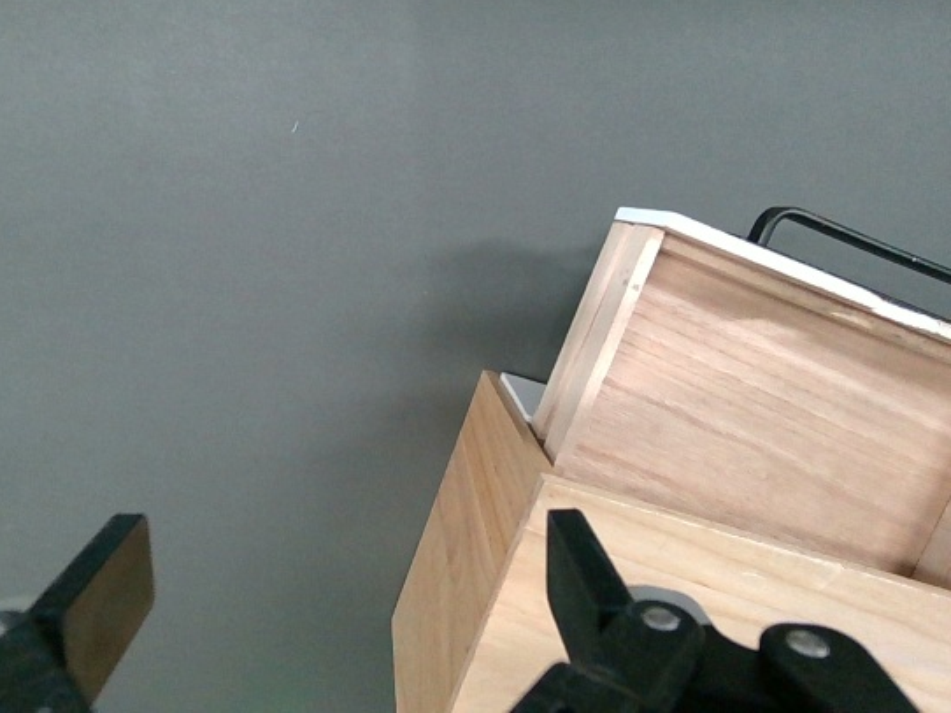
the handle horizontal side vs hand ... Right
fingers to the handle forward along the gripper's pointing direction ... 25.8 centimeters
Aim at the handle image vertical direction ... Up
